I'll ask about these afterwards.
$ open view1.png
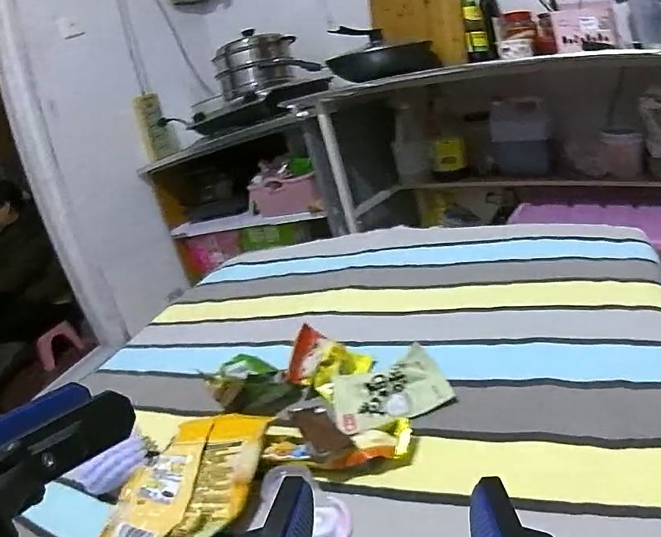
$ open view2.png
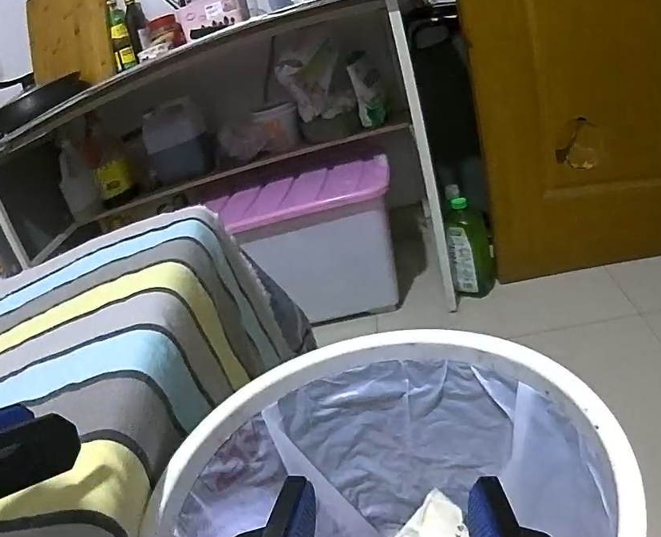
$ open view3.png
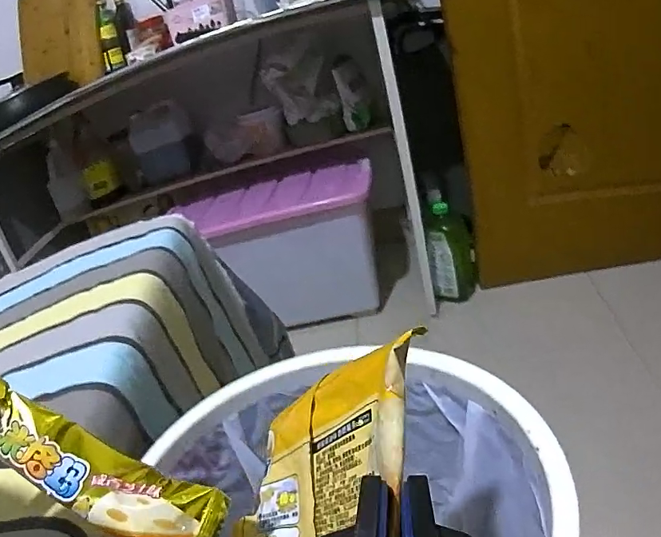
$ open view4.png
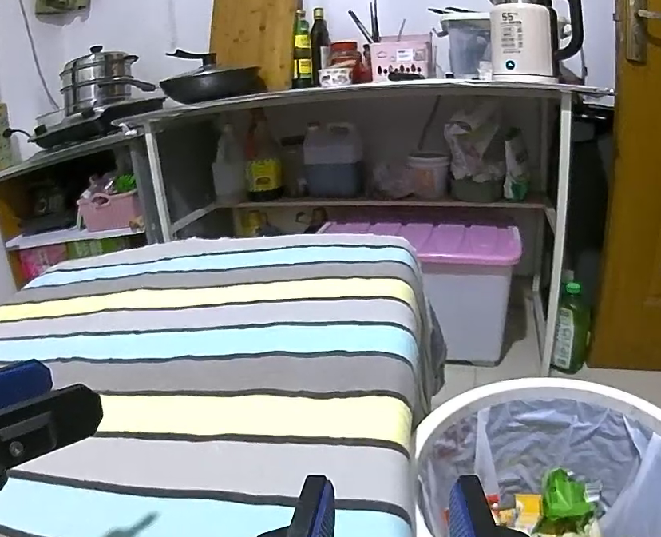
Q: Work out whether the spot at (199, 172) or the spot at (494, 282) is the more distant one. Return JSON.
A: {"value": "spot at (199, 172)"}
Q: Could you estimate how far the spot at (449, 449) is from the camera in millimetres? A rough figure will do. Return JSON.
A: {"value_mm": 375}
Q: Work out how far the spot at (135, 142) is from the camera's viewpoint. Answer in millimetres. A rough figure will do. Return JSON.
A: {"value_mm": 1218}
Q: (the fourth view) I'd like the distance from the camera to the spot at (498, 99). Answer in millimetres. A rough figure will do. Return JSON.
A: {"value_mm": 1192}
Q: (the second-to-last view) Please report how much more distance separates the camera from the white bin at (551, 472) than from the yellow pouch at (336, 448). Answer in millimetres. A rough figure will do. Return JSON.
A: {"value_mm": 41}
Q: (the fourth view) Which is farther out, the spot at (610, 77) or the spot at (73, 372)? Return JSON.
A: {"value": "spot at (610, 77)"}
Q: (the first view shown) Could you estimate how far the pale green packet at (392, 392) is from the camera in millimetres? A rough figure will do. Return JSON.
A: {"value_mm": 332}
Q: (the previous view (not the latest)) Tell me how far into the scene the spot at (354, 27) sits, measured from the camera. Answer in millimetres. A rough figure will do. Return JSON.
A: {"value_mm": 1204}
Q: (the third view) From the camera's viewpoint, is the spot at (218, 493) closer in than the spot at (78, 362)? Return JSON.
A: {"value": true}
